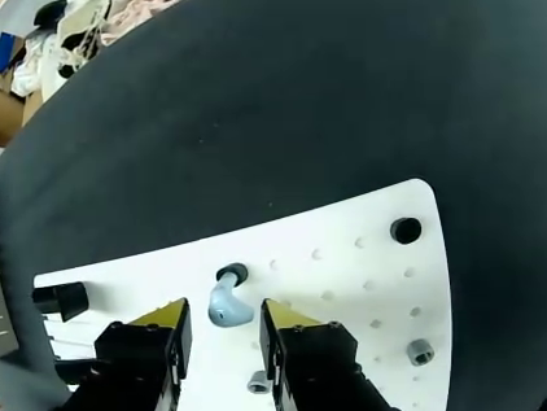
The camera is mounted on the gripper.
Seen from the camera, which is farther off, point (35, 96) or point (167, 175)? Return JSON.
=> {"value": "point (35, 96)"}
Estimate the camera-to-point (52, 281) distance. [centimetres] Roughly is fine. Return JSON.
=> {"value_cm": 16}
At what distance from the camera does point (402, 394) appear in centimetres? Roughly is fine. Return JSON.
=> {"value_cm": 11}
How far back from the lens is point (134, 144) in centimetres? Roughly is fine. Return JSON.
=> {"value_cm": 15}
